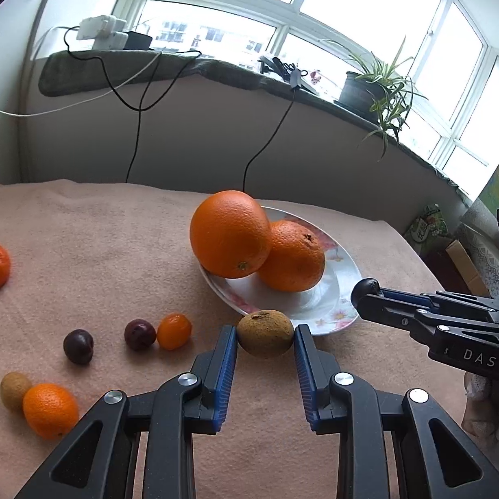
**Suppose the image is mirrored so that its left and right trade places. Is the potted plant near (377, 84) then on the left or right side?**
left

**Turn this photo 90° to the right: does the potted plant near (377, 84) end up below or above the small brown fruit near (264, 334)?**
below

